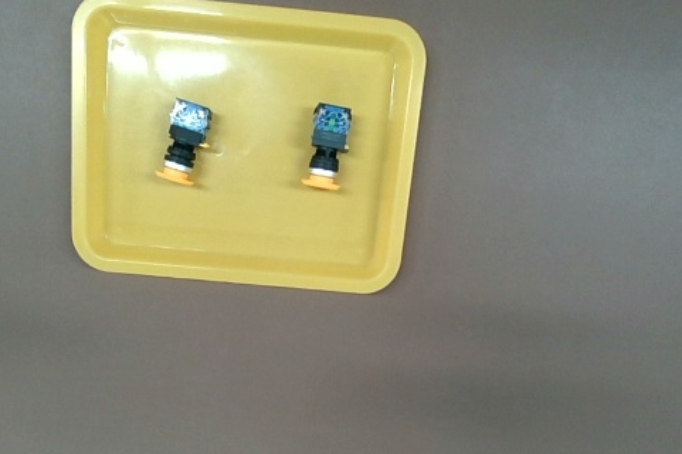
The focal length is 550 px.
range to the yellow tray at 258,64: 54.6 centimeters.
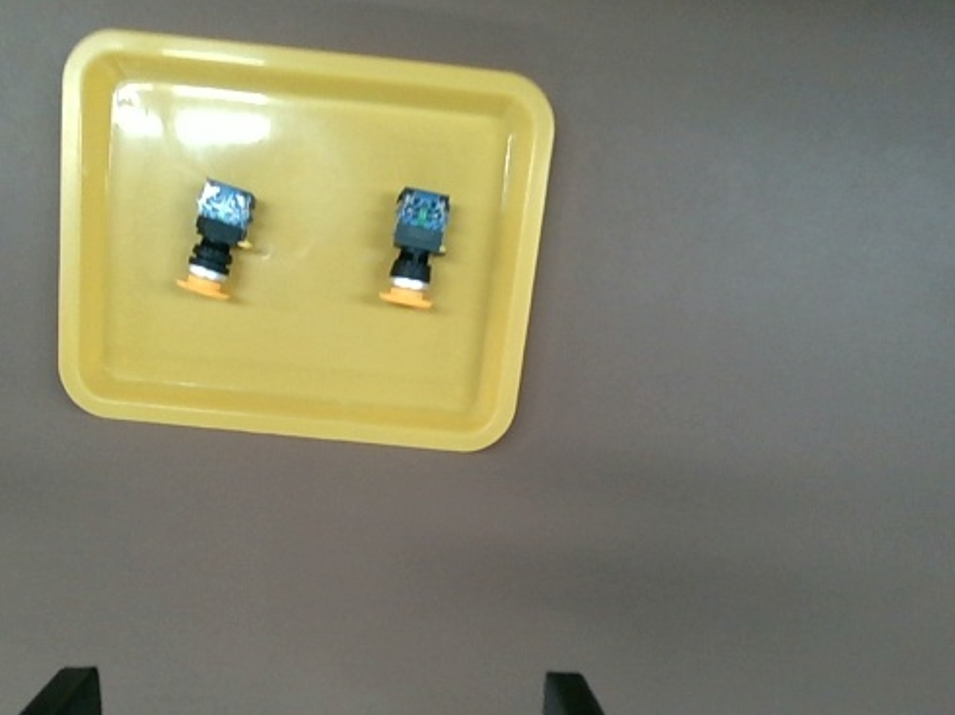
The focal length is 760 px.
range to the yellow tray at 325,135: 54.0 centimeters.
